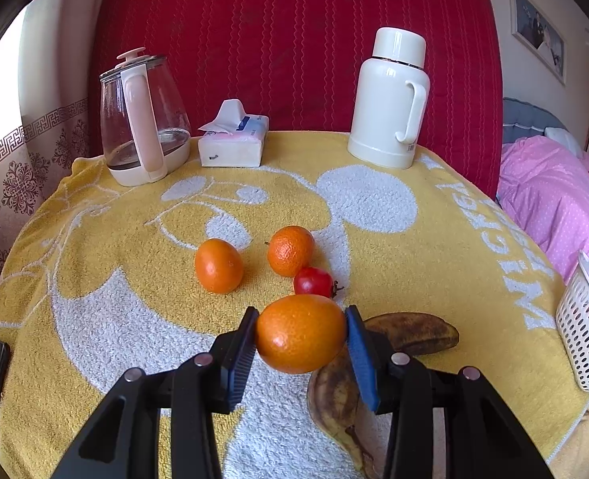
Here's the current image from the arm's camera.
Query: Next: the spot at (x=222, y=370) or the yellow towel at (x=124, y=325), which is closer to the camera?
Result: Going with the spot at (x=222, y=370).
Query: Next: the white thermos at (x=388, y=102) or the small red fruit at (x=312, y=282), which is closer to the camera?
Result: Going with the small red fruit.
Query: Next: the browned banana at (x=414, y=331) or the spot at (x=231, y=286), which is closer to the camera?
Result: Going with the browned banana at (x=414, y=331).
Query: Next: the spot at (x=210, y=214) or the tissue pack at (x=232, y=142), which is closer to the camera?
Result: Going with the spot at (x=210, y=214).
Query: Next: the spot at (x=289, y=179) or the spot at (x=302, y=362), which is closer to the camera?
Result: Going with the spot at (x=302, y=362).
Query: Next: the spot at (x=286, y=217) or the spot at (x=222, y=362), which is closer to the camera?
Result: Going with the spot at (x=222, y=362).
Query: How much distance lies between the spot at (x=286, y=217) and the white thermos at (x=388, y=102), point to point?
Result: Straight line: 246 mm.
